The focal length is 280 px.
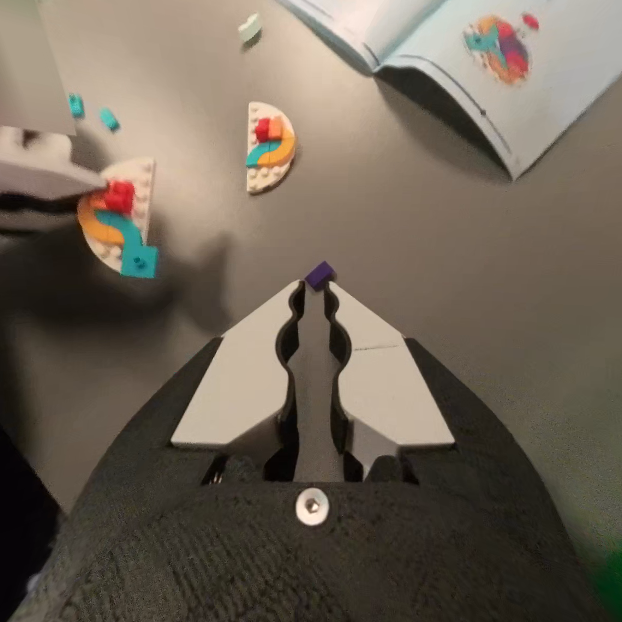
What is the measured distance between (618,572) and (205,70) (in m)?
0.374

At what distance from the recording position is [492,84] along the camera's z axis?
155 millimetres

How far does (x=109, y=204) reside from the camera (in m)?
0.143

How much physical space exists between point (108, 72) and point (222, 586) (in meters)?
0.313

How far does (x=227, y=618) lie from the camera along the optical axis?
0.129 ft

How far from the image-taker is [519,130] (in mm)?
160

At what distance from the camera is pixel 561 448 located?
0.146m

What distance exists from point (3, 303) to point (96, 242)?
125mm

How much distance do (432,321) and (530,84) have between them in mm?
143

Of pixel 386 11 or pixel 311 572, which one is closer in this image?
pixel 311 572

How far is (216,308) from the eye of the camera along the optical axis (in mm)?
184

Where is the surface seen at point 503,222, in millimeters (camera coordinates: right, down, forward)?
(114, -52, 165)

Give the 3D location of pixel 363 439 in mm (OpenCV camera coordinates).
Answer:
(13, 31, 69)

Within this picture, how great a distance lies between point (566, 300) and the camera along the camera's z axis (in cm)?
15.5

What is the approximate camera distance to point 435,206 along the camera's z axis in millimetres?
171

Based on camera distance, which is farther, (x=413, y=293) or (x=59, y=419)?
(x=59, y=419)

